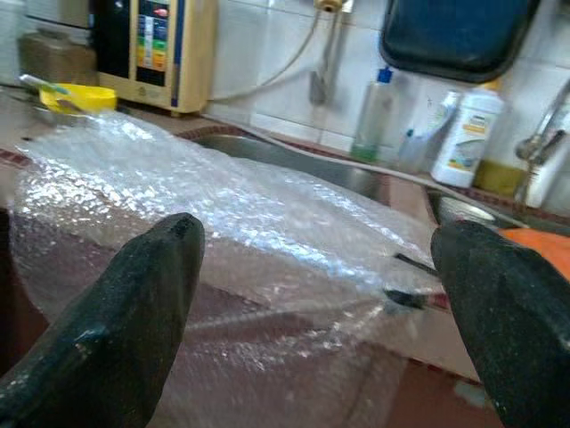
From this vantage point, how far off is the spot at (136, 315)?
2.4in.
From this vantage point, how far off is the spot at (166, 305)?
2.9in.
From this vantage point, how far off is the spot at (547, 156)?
27.3in.
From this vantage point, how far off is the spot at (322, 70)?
32.0in.
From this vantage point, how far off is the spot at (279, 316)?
14.8in.
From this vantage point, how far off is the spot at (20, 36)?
27.8in.
